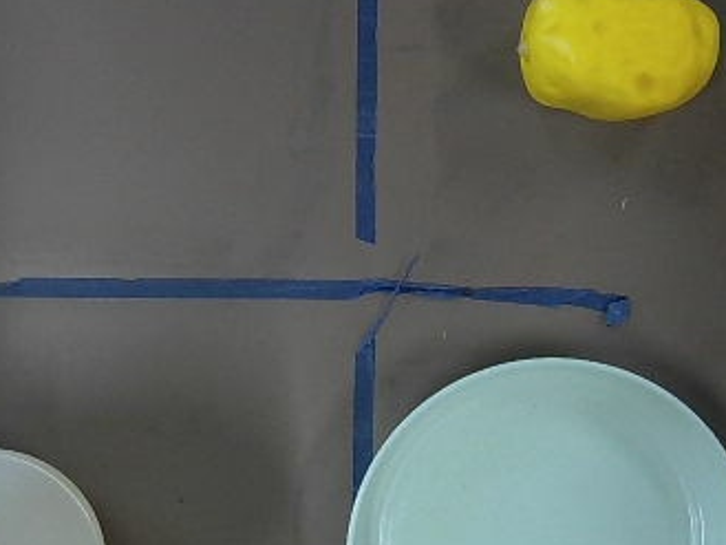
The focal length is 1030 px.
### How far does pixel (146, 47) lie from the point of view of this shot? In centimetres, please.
50.8

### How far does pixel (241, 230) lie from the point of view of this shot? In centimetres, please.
51.6

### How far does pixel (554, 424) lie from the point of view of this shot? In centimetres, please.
51.5

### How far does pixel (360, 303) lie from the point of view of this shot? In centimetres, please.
52.0

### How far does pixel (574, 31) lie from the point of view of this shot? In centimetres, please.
46.8

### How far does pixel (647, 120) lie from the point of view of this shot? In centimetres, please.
51.8

